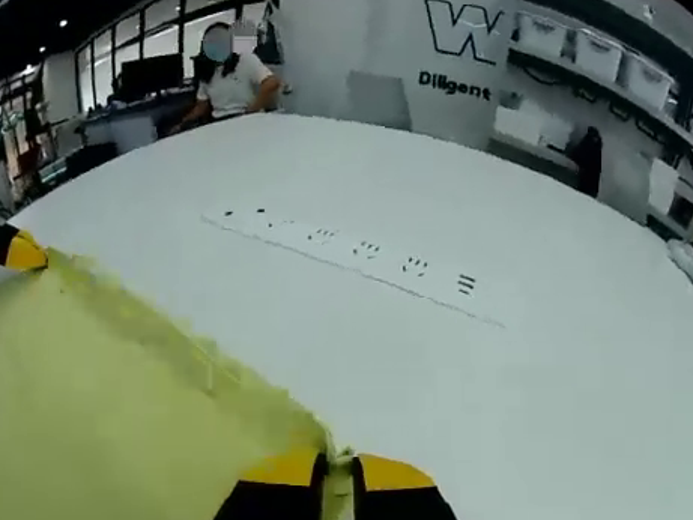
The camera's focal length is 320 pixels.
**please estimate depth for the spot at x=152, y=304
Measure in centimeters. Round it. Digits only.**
19

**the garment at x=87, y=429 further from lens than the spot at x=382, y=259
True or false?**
False

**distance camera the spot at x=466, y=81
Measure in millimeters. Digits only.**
1911

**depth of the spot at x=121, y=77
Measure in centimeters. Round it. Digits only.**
179

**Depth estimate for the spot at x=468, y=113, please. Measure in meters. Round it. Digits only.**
2.02

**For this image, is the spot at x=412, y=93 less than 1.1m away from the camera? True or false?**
False

